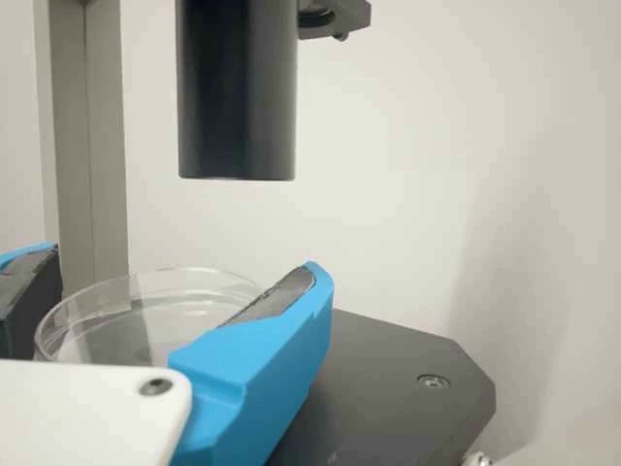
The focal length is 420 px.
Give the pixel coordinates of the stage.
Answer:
[388, 388]

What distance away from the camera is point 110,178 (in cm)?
24.2

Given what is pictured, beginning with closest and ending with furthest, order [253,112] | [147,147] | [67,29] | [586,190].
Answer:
[253,112] < [67,29] < [586,190] < [147,147]

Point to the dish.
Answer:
[136, 305]

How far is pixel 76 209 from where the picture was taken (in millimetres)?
233

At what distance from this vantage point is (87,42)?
22.0cm

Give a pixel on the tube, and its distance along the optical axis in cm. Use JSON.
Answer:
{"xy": [236, 88], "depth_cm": 12.6}

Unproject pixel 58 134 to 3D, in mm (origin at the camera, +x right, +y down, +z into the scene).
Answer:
(-129, -50, 219)

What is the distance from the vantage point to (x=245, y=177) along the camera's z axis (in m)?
0.13

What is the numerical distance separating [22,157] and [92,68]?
2.043 ft

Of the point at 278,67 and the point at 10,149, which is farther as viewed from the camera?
the point at 10,149

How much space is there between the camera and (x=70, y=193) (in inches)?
9.02

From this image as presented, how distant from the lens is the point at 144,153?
0.66 m

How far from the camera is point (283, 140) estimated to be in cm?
13.4

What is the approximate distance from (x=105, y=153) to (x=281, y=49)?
151mm

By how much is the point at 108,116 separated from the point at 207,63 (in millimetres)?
136

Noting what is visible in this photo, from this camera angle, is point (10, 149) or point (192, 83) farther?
point (10, 149)

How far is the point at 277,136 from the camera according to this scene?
0.13 metres

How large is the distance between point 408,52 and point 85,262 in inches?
15.49

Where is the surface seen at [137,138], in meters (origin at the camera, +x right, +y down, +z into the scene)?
(-0.270, -0.145, 0.660)
